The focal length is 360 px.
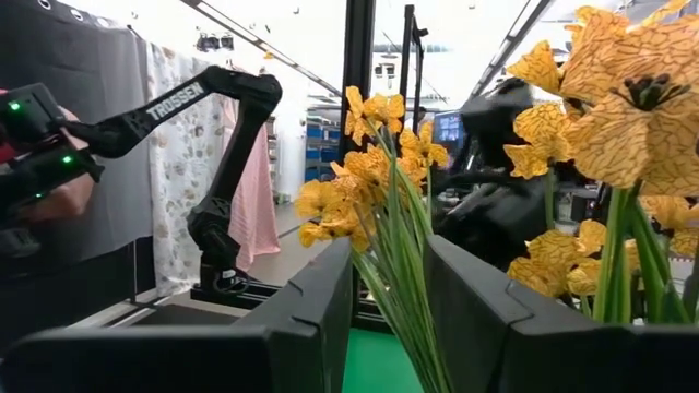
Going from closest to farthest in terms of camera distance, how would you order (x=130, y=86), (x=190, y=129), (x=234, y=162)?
(x=234, y=162) < (x=130, y=86) < (x=190, y=129)

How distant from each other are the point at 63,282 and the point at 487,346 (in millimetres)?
2398

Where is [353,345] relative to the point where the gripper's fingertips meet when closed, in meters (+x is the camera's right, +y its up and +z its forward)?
(-0.004, -0.190, 0.382)

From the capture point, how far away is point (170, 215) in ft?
7.946

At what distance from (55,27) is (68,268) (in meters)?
1.201

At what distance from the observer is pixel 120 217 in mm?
2093

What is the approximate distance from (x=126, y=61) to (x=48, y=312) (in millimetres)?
1425

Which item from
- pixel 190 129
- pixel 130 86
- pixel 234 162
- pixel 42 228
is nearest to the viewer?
pixel 234 162

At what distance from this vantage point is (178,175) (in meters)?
2.470

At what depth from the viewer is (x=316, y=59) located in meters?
4.308

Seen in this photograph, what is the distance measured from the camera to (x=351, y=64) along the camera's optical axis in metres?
0.502

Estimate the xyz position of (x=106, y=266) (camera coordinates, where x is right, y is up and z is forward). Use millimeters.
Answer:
(-1427, -423, 2071)

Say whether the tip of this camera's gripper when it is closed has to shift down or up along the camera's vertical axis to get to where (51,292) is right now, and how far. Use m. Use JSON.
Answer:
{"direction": "down", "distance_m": 0.483}

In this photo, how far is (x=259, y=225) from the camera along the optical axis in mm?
3430

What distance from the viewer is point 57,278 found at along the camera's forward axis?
6.002ft

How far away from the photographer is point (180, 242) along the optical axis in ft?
8.247

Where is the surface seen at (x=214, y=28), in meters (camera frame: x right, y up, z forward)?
(-1.268, 1.575, 3.334)

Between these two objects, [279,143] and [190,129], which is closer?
[190,129]

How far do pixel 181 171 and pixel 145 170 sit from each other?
282mm

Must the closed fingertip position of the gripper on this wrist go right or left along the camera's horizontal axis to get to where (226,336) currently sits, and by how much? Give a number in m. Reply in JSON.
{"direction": "left", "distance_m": 0.022}

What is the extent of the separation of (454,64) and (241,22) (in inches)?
103.96

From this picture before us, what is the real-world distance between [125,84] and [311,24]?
263.5cm

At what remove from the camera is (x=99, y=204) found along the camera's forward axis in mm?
1966

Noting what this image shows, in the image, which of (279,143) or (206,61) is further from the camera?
(279,143)

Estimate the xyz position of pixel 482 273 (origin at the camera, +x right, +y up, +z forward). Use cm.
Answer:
(3.0, -1.7, 7.8)

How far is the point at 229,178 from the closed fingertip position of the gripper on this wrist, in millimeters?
562

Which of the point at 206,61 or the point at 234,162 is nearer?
the point at 234,162
